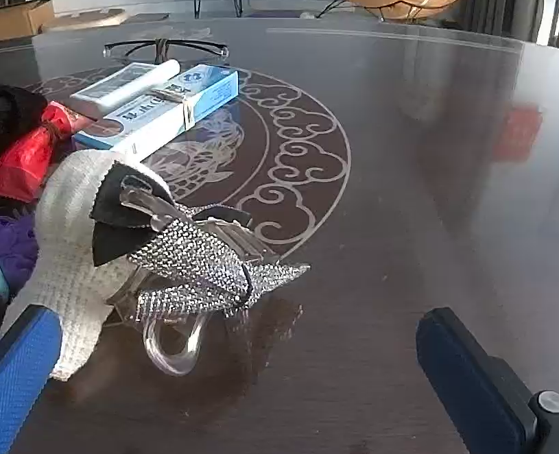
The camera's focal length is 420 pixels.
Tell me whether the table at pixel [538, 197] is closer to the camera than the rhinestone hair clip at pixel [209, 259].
No
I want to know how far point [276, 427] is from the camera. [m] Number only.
0.147
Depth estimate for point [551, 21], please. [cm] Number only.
181.6
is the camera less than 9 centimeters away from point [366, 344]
No
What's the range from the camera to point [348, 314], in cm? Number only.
18.9
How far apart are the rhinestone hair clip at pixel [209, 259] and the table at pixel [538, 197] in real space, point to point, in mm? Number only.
245
